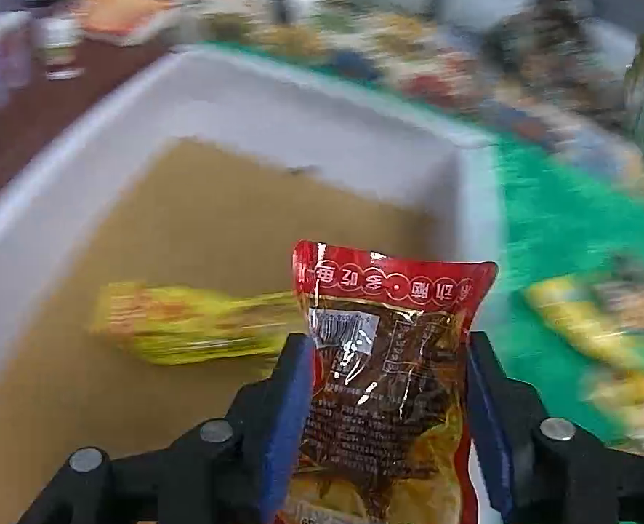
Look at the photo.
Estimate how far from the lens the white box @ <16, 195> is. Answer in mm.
It's roughly 251 mm from the lens.
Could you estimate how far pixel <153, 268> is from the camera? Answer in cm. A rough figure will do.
Estimated at 33 cm.
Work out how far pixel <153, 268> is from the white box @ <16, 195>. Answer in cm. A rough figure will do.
Best guess: 12 cm.
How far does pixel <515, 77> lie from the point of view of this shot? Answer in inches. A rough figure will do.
Roughly 36 in.
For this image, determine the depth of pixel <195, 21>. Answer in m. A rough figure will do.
Somewhere near 0.83 m.
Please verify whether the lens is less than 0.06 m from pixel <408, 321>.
No
